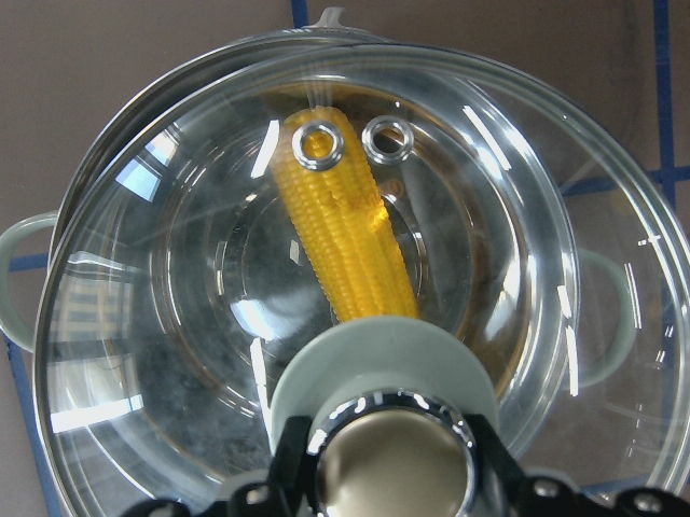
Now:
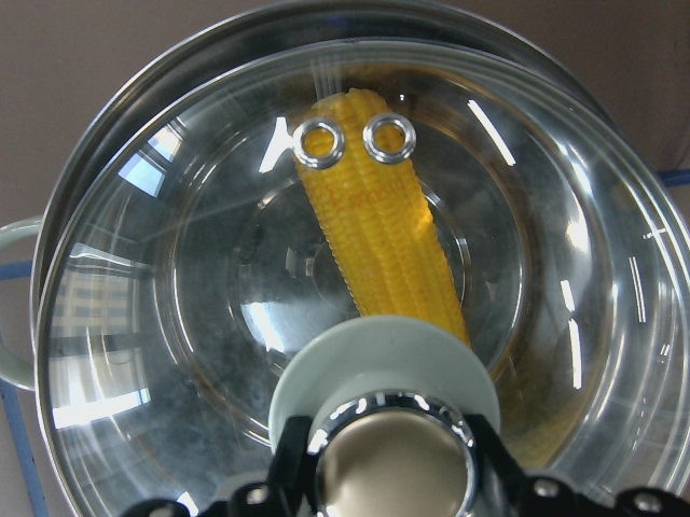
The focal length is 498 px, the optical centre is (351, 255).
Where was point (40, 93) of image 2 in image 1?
[53, 105]
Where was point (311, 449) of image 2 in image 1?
moved
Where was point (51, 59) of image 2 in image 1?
[63, 76]
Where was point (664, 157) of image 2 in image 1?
hidden
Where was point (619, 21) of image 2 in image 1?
[564, 46]
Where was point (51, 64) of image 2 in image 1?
[63, 80]
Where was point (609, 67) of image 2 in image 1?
[556, 87]
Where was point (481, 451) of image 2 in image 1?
on the gripper
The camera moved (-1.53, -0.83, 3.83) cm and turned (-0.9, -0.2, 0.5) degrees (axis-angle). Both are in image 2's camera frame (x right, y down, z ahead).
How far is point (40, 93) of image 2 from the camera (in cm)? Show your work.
Same point in image 1: (53, 105)
Lens distortion: small
With the camera's turn undone = (53, 105) rotated by (0.9, 0.2, -0.5) degrees = (53, 99)
Disparity in x = 53 − 40 = 13 px
Pixels from centre = 53 − 351 = -298 px
Depth = (focal length × move right − pixels from centre × move ahead) ÷ disparity = (498 × (-1.53) − (-298) × 3.83) ÷ 13 = (-761.94 − (-1141.34)) ÷ 13 = 379.4 ÷ 13 = 29.2 cm
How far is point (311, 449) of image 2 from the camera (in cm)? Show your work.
Same point in image 1: it moved, so can't triangulate
Depth by eye ≈ 13.1 cm
